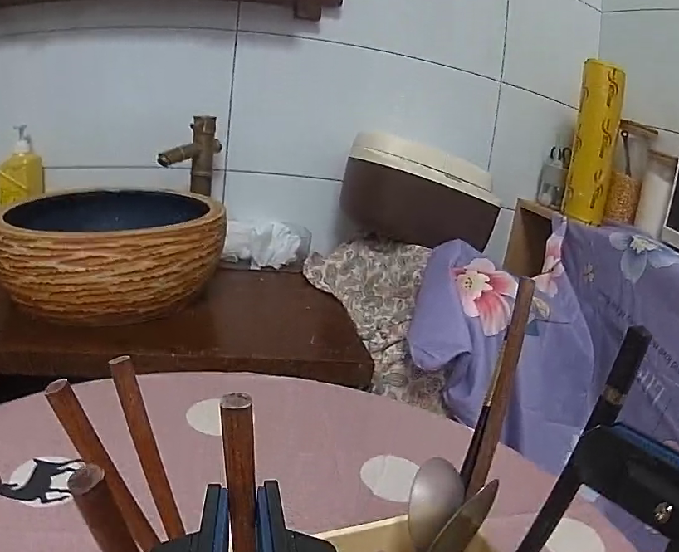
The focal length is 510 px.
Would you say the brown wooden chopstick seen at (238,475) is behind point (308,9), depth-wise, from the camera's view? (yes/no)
no
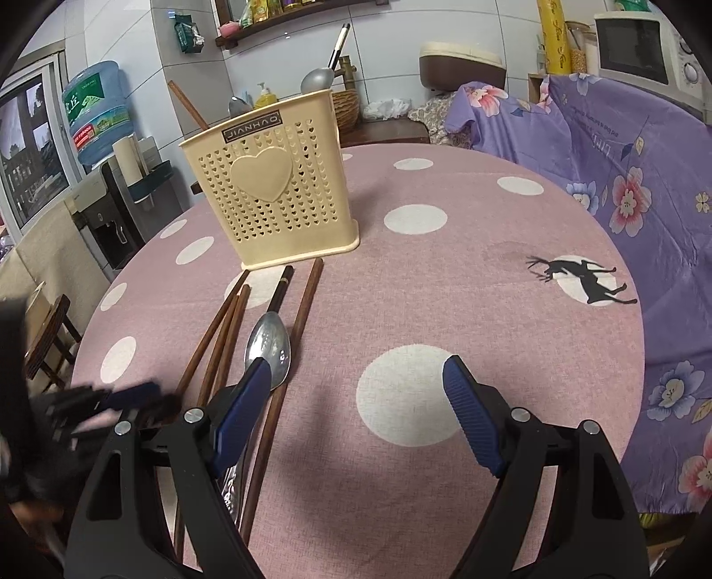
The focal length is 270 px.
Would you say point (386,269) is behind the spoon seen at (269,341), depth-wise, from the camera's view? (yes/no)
yes
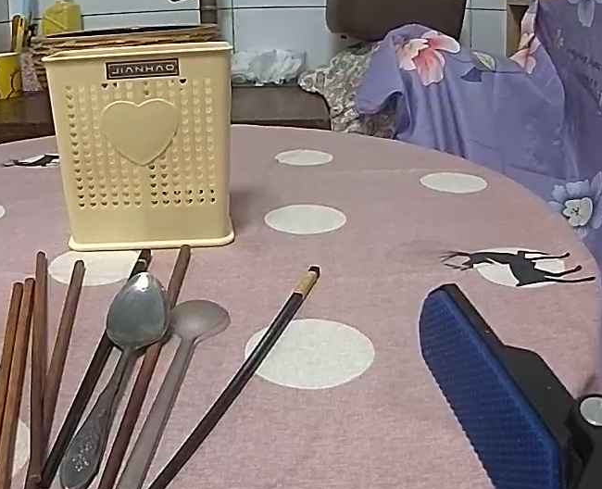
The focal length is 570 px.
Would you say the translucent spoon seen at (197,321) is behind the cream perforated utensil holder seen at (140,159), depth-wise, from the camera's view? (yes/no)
no
